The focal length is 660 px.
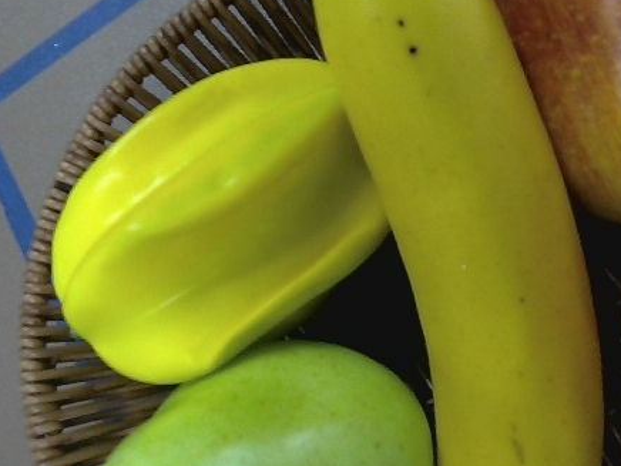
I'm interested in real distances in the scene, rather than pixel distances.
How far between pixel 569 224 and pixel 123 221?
101 mm

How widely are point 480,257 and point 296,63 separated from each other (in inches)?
2.73

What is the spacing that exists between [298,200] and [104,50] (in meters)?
0.141

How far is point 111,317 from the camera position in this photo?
0.162 metres

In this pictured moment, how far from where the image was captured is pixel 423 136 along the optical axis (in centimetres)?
13.6

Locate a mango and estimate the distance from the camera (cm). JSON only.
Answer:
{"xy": [618, 63], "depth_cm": 14.3}

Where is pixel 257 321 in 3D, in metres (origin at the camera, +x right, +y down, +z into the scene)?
(-0.013, 0.022, 0.161)

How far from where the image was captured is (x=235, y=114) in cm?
16.2

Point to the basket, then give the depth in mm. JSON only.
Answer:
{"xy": [214, 57], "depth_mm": 207}

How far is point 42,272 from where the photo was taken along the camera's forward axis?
20.3 cm

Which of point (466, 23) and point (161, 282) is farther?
point (161, 282)

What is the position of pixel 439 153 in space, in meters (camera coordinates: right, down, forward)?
(0.027, -0.017, 0.136)

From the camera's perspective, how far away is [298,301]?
0.164 metres

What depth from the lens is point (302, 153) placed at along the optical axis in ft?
0.505

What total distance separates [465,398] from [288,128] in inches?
2.90

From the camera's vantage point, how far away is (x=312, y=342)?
0.551 ft

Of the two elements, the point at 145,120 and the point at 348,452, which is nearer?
the point at 348,452

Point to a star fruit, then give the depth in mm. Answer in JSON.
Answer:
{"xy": [205, 220], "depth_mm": 152}

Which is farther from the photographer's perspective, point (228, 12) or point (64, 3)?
point (64, 3)

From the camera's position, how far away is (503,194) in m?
0.135
